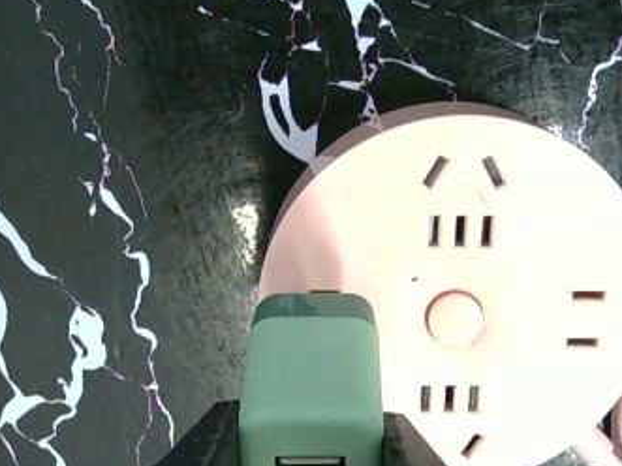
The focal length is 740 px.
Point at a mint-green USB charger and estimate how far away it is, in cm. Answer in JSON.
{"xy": [312, 414], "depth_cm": 12.2}
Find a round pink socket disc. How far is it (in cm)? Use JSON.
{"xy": [463, 312], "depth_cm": 17.9}
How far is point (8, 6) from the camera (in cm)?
18.7
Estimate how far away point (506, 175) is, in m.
0.167
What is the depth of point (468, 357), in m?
0.185
